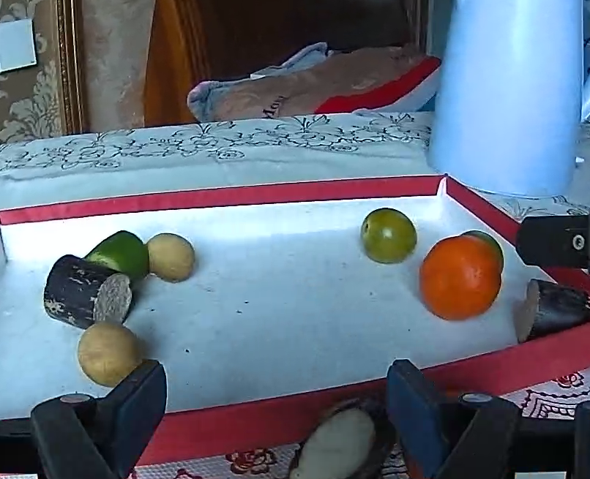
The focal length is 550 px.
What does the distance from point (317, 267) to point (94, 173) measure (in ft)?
0.855

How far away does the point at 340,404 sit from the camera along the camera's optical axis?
17.3 cm

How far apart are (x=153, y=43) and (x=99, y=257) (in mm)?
1052

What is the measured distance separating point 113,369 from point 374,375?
11.4cm

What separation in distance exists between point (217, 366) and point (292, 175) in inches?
10.60

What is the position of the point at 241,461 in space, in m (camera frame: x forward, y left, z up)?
(0.194, 0.020, -0.084)

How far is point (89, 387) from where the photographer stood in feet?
0.730

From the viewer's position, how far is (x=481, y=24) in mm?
436

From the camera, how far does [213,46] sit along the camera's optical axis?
4.132 feet

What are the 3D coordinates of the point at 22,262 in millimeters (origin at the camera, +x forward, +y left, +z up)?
(318, 172, -15)

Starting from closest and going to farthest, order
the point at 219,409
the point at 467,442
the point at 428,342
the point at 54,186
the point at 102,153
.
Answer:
the point at 467,442, the point at 219,409, the point at 428,342, the point at 54,186, the point at 102,153

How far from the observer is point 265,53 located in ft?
4.848

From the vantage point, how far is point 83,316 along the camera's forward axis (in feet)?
0.805

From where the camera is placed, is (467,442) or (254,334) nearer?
(467,442)

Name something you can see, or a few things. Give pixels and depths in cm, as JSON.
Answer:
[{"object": "pale blue kettle", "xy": [517, 74], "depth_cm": 43.6}]

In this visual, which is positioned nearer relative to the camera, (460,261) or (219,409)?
(219,409)

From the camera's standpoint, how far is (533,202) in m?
0.446

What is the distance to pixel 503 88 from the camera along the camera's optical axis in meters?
0.443
